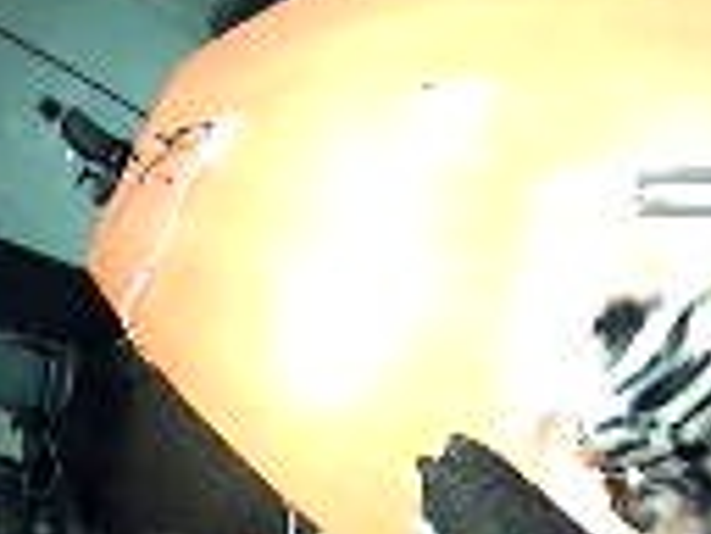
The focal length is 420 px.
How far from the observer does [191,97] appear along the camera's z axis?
68.96 inches

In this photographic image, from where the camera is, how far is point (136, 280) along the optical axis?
4.422 feet

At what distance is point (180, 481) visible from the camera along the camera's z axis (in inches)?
84.13

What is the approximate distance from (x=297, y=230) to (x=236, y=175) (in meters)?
0.40

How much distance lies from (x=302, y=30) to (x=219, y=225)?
0.71 m

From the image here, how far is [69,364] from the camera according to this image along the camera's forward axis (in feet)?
8.70

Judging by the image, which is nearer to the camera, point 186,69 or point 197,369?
point 197,369

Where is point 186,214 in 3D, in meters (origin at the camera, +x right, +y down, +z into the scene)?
(-0.531, -0.171, 1.269)

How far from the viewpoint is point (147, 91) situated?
13.349 feet

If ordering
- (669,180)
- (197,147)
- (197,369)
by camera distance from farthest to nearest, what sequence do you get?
(197,147), (197,369), (669,180)

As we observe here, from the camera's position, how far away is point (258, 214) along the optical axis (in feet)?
3.23

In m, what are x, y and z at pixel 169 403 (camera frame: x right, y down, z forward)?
(-1.209, 0.858, 2.486)

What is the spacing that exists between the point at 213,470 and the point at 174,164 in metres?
1.54

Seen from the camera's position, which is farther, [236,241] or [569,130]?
[236,241]

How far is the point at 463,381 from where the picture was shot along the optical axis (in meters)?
0.52

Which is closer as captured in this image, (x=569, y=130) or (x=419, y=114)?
(x=569, y=130)

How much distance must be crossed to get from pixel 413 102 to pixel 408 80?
0.07 metres

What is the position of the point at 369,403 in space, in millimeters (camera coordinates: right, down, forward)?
(20, 200, 593)

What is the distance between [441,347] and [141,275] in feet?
3.73

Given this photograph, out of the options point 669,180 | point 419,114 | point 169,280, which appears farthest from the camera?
point 169,280

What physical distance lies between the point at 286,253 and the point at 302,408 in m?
0.33

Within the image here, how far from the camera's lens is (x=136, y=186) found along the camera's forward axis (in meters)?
1.76

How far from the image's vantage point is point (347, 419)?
23.87 inches
